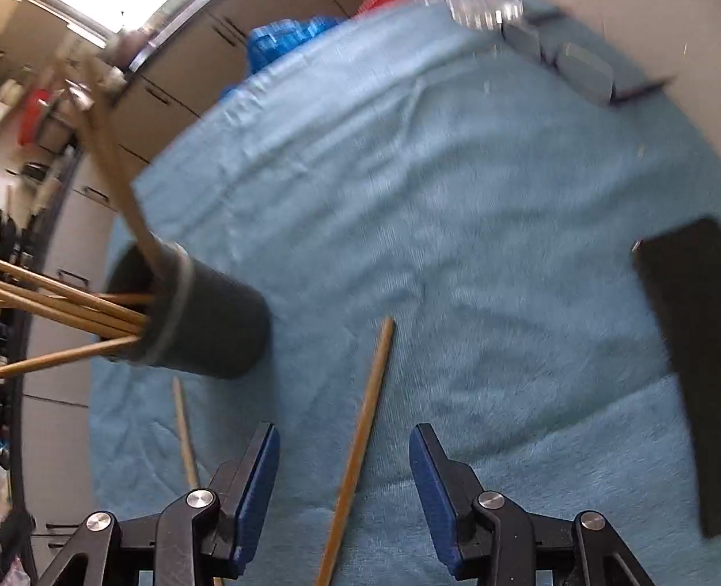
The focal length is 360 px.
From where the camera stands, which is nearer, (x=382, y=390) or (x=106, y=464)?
(x=382, y=390)

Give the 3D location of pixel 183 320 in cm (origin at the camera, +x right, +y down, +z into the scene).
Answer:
(-9.9, 1.3, 18.0)

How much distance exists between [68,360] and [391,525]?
0.689ft

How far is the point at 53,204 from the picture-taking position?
890mm

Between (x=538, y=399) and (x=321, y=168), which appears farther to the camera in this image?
(x=321, y=168)

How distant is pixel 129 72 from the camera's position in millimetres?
1059

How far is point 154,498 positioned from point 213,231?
0.874 ft

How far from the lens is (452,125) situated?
23.6 cm

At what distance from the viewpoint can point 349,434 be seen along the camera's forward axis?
192mm

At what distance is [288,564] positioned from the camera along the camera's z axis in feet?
0.575

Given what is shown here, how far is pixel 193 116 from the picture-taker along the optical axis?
1255mm

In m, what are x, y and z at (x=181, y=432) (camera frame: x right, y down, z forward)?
(-0.150, 0.113, 0.251)

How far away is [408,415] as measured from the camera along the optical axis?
0.182 metres

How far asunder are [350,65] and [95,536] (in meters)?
0.410

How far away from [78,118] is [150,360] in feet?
0.457

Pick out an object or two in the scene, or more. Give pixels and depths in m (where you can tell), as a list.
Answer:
- dark cylindrical holder (210, 322): 0.199 m
- black phone (717, 379)

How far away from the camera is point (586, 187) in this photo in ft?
0.579

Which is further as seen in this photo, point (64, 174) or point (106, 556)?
point (64, 174)
